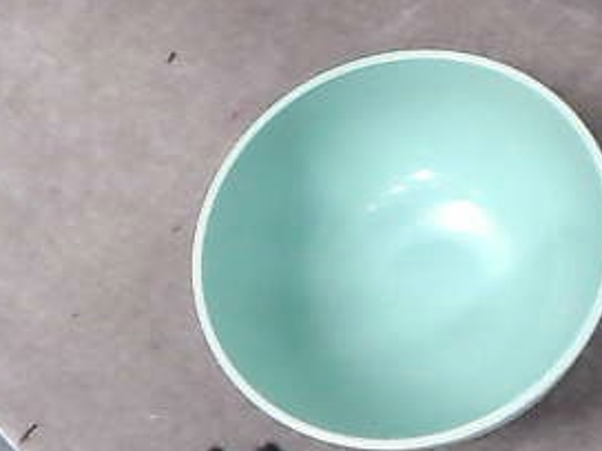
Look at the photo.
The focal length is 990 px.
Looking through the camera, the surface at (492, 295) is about 316 millimeters away.
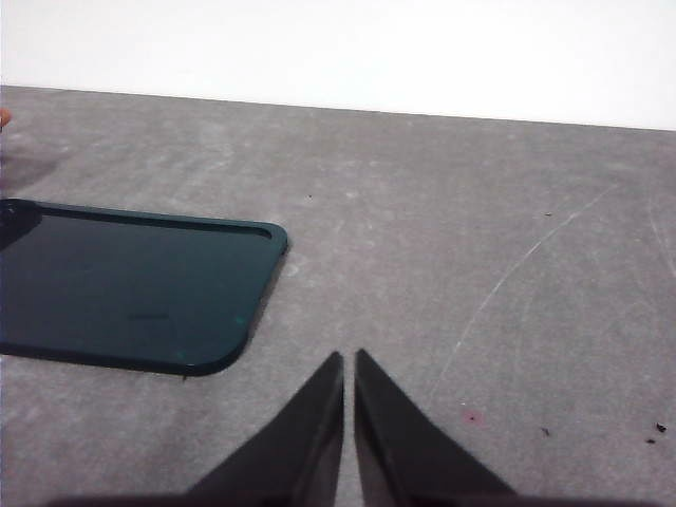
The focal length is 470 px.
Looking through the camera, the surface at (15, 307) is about 306 millimeters away.
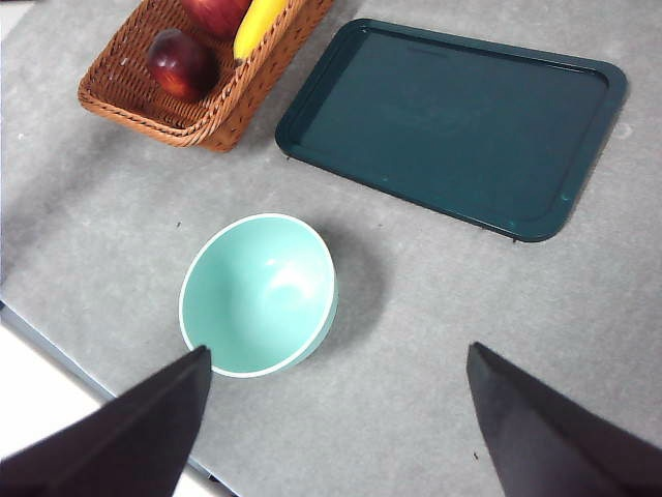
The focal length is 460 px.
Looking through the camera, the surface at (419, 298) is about 348 millimeters away.
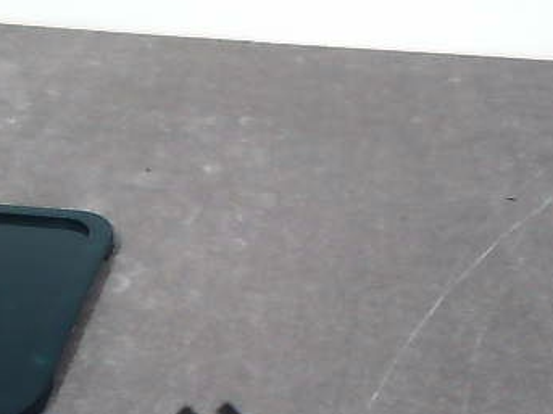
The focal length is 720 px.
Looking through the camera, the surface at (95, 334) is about 316 millimeters away.
